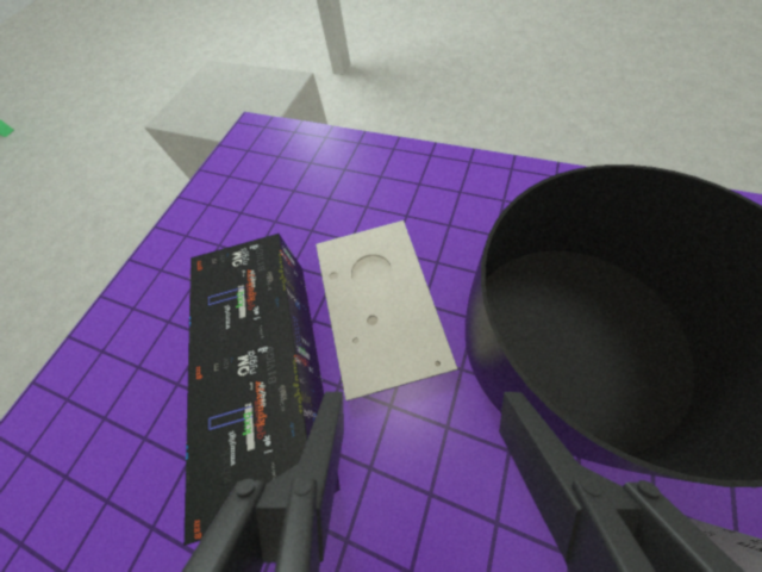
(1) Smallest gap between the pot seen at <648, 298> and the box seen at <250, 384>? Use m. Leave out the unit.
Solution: 0.140
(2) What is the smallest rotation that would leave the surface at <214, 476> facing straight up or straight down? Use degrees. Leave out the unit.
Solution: 0
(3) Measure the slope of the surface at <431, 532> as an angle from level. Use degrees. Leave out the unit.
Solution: 0
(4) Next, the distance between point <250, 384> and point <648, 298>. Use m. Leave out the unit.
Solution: 0.378
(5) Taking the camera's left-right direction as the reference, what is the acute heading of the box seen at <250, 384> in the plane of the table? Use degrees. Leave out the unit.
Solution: 75
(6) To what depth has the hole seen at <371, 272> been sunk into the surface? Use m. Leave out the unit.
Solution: 0.005
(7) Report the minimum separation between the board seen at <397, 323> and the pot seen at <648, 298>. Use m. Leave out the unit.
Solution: 0.014
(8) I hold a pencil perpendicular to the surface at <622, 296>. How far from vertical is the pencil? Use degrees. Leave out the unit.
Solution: 0
